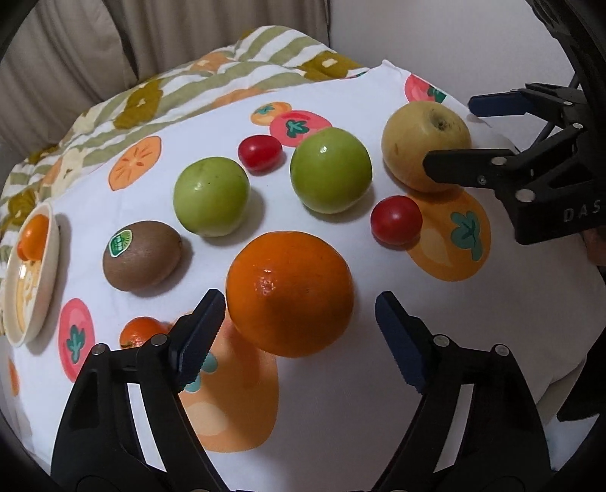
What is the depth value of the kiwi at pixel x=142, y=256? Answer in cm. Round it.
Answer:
approx. 12 cm
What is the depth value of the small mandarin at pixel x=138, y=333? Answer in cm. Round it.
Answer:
approx. 10 cm
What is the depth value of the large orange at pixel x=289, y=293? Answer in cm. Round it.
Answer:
approx. 9 cm
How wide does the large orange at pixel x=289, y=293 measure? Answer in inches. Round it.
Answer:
approx. 2 in
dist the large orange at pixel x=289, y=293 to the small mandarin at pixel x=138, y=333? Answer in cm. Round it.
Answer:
approx. 10 cm
